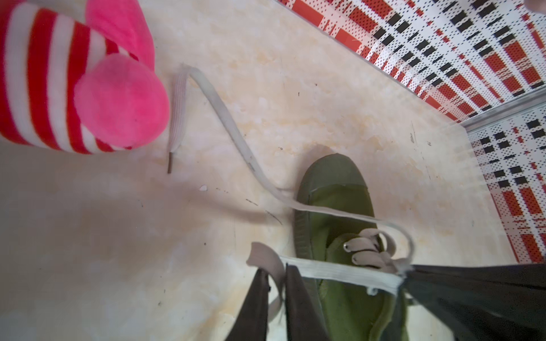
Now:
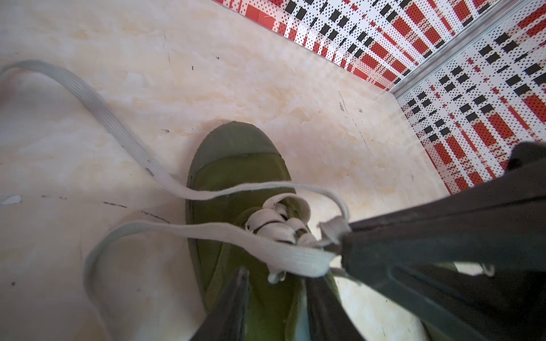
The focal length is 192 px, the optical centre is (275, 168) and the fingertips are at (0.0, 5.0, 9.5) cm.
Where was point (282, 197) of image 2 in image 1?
[376, 232]
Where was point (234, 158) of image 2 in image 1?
[337, 186]
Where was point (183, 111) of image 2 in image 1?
[291, 132]
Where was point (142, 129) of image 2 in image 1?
[267, 145]
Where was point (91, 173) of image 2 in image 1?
[240, 176]
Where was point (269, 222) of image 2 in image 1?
[367, 249]
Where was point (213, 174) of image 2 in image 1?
[322, 197]
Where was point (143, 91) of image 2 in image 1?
[267, 114]
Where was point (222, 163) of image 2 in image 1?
[328, 189]
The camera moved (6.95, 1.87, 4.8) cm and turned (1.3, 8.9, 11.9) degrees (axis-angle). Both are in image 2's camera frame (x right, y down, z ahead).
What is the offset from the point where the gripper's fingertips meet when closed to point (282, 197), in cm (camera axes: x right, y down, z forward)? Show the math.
Match in image 1: (376, 232)
Lens distortion: small
With the camera's turn undone = (376, 232) rotated by (-1.3, -8.9, -11.9) degrees = (352, 214)
Shift in x = 352 - 282 = 70 px
Pixels from centre = 352 - 275 = 77 px
Depth = (focal length · move right - pixels from centre · move ahead) / shift = (192 · 6.95 - 77 · 4.8) / 70 = (1334.4 - 369.6) / 70 = 964.8 / 70 = 13.8 cm
Right of the camera ≈ 0.5 cm
Down from the camera ≈ 1.9 cm
Offset = (right, down, depth) - fingertips = (0.5, 1.9, 13.8) - (0.0, 5.0, 9.5) = (0.5, -3.1, 4.3) cm
Is that point where the fingertips would close? no
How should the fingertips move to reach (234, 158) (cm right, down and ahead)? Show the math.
Match in image 1: (337, 186)
Lens distortion: small
With the camera's turn undone = (337, 186) rotated by (-1.3, -8.9, -11.9) degrees = (308, 180)
Shift in x = 308 - 234 = 74 px
Pixels from centre = 308 - 275 = 33 px
Depth = (focal length · move right - pixels from centre · move ahead) / shift = (192 · 6.95 - 33 · 4.8) / 74 = (1334.4 - 158.4) / 74 = 1176 / 74 = 15.9 cm
Right of the camera = (x - centre x) · depth / focal length = (234 - 275) · 15.9 / 192 = -3.4 cm
Down from the camera = (y - centre y) · depth / focal length = (158 - 168) · 15.9 / 192 = -0.8 cm
Offset = (right, down, depth) - fingertips = (-3.4, -0.8, 15.9) - (0.0, 5.0, 9.5) = (-3.4, -5.8, 6.4) cm
Is that point where the fingertips would close? no
